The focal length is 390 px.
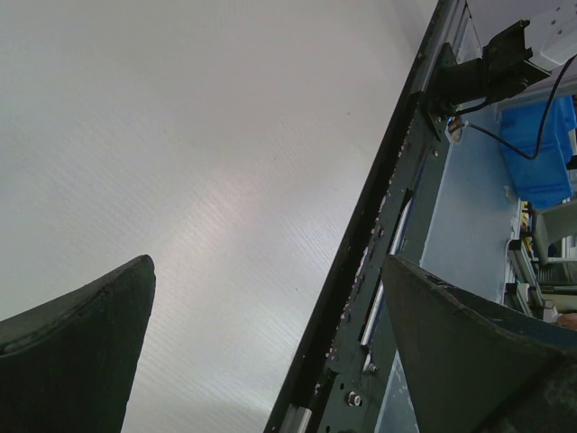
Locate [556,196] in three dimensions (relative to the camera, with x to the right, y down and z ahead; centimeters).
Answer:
(65.5, -4.9, 96.9)

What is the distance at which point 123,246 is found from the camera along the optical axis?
0.767 feet

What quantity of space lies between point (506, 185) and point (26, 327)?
3.396ft

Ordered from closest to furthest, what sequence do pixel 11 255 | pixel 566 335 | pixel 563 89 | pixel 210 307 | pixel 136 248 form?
pixel 566 335 < pixel 11 255 < pixel 136 248 < pixel 210 307 < pixel 563 89

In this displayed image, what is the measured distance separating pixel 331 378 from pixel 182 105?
0.276 metres

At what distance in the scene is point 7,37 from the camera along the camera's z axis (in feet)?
0.645

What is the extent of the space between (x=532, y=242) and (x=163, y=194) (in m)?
1.101

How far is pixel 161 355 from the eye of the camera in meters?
0.245

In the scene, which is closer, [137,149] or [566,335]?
[566,335]

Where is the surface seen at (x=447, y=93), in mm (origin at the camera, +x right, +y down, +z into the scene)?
(255, -198, 635)

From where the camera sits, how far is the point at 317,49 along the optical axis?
0.409m

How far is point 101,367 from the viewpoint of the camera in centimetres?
10.0

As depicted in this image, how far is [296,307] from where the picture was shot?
34.6 cm

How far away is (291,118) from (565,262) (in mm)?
4106

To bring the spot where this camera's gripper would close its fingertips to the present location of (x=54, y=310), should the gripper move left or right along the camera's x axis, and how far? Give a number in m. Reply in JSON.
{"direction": "left", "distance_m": 0.048}

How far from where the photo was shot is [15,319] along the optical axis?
0.279 feet

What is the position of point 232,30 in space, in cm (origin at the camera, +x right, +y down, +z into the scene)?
(-4.7, -15.3, 31.9)

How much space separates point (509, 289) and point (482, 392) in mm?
889

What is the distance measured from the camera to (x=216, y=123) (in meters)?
0.298

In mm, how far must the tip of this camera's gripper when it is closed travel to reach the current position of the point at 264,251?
176

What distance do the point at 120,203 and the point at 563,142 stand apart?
41.33 inches

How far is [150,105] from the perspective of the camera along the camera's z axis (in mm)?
256

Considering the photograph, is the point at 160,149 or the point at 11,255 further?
the point at 160,149

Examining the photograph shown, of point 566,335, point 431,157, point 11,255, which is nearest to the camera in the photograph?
point 566,335

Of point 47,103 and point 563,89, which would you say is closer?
point 47,103

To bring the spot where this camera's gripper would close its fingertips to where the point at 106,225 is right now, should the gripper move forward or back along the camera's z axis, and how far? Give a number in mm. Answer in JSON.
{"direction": "forward", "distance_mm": 78}

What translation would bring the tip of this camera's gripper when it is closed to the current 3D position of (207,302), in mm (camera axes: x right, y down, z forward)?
(-50, 43, 128)
